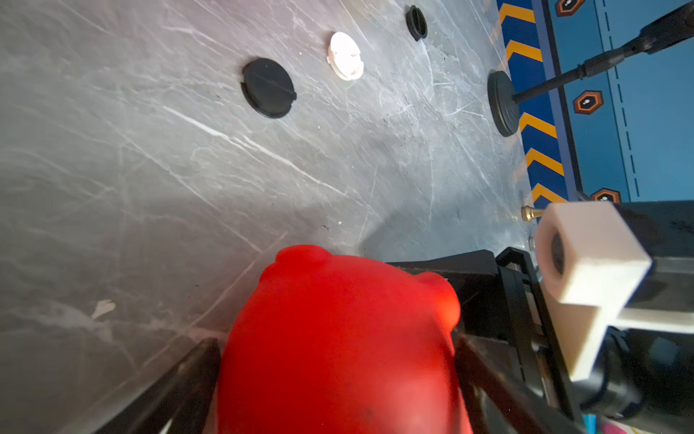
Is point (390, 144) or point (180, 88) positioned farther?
point (390, 144)

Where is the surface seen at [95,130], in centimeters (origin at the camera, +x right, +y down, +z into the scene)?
(-10.8, -3.4, 10.7)

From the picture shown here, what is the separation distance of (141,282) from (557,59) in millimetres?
797

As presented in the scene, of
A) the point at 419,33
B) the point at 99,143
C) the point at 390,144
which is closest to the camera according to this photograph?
the point at 99,143

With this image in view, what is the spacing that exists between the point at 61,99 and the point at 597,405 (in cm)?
31.3

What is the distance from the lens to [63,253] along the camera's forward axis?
0.320ft

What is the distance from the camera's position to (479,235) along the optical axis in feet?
1.153

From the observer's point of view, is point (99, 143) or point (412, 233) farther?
point (412, 233)

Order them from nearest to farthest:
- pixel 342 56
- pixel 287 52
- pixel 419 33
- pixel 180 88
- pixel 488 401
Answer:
pixel 488 401
pixel 180 88
pixel 287 52
pixel 342 56
pixel 419 33

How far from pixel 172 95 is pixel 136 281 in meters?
0.088

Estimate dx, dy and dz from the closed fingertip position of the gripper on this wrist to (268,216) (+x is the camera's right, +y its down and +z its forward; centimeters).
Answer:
(-4.5, -4.8, 5.8)

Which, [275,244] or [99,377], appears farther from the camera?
[275,244]

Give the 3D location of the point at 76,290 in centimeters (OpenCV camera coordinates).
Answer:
(-10.7, 3.0, 9.9)

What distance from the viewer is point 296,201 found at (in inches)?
6.59

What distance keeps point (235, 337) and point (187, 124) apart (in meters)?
0.106

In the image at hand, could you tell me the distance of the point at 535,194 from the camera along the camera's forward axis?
61.2cm

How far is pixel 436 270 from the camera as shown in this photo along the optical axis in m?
0.167

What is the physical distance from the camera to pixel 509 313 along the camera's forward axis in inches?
5.68

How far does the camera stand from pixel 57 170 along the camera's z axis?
99 mm

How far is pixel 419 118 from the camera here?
27.9 centimetres

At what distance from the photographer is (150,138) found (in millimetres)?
119

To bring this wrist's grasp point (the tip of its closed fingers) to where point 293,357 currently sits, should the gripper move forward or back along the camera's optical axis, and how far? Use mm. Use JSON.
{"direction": "back", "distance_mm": 21}

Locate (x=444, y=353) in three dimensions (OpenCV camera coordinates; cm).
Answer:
(3.9, 4.8, 8.9)

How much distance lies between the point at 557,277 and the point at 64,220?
21.0cm

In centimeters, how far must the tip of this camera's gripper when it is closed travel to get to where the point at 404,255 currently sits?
15.5

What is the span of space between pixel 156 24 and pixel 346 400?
0.181m

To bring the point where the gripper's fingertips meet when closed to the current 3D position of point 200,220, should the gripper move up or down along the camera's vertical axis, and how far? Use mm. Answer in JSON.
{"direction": "up", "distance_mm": 47}
